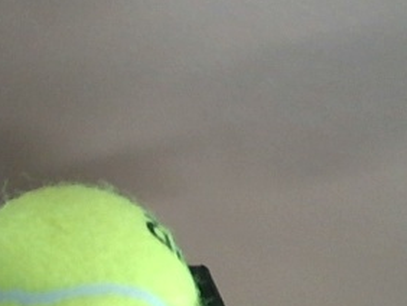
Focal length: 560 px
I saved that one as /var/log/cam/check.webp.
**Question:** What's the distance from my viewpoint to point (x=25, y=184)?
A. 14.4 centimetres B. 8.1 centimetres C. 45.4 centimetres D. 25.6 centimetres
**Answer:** D

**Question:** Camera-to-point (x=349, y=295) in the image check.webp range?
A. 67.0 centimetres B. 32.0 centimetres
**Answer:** B

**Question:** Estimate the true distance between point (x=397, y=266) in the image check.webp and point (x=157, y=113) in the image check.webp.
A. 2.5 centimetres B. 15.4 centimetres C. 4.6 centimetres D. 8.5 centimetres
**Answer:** B

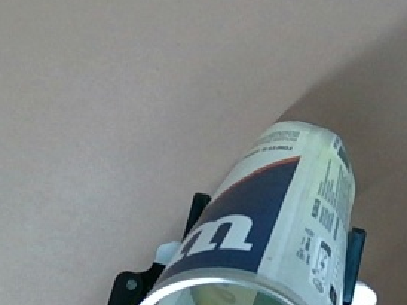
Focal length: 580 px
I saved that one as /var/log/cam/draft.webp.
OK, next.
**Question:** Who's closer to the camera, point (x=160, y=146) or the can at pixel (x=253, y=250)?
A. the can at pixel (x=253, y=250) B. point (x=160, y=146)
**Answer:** A

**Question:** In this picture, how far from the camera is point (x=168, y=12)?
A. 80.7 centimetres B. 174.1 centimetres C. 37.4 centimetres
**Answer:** C

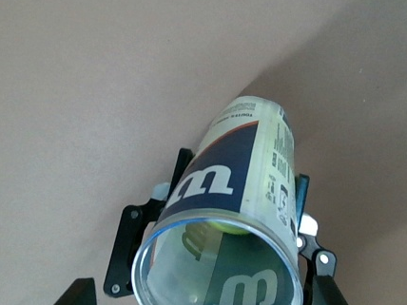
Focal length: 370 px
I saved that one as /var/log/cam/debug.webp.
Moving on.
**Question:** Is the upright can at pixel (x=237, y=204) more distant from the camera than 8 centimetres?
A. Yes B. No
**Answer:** A

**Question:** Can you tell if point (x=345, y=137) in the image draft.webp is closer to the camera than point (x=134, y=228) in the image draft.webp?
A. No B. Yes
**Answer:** B

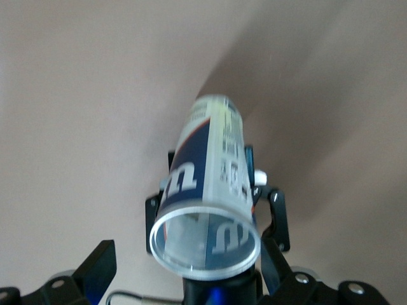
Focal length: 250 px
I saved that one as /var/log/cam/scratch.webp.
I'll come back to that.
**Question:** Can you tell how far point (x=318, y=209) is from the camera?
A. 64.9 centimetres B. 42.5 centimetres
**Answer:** B

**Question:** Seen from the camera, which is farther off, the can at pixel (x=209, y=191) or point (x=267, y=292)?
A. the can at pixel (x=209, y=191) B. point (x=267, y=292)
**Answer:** B

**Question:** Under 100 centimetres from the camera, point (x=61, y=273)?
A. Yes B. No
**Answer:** A

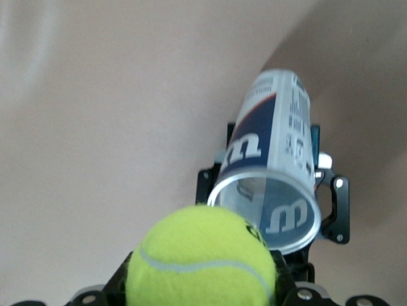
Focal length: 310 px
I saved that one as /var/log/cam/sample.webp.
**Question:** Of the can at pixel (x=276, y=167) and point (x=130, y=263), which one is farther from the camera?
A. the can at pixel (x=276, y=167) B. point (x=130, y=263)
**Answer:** A

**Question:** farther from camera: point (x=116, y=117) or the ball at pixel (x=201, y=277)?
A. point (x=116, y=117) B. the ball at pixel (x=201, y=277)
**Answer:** A

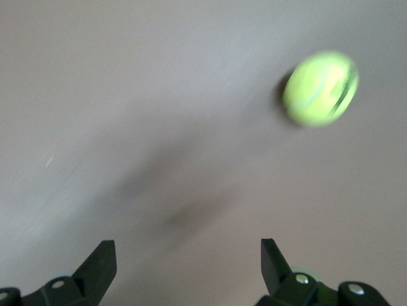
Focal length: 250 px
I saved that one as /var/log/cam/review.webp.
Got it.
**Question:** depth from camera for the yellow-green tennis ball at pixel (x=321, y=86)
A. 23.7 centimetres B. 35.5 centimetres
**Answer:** A

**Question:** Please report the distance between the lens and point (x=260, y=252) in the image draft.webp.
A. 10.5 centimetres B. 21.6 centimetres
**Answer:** B

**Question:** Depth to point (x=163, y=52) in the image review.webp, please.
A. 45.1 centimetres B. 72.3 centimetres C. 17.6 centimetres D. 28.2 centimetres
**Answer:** D

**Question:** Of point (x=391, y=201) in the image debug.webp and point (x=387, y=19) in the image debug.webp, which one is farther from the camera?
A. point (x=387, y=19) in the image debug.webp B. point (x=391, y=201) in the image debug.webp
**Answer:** B

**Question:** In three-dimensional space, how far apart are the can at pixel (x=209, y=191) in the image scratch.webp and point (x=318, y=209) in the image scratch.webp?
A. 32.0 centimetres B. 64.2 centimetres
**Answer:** A

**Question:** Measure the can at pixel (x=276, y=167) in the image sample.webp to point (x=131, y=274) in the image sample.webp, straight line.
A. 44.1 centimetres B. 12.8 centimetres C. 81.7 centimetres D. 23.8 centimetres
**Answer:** B

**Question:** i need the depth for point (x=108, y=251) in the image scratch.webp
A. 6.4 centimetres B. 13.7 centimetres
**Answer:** B

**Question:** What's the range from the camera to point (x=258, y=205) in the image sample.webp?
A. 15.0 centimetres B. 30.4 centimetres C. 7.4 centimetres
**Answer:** B

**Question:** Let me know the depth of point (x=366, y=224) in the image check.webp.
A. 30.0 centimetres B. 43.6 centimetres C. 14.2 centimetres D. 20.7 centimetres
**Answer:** A

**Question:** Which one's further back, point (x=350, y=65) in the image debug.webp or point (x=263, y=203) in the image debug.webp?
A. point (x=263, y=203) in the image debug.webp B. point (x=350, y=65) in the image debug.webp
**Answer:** B

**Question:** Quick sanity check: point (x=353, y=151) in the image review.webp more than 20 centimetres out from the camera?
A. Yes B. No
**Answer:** A

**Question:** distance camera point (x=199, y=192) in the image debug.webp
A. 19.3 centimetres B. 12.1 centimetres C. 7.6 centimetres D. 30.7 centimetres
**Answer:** A

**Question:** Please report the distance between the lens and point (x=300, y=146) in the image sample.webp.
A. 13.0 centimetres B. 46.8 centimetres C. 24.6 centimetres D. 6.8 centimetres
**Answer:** C

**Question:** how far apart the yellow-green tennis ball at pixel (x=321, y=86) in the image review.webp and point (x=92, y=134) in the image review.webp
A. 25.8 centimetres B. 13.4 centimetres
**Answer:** A

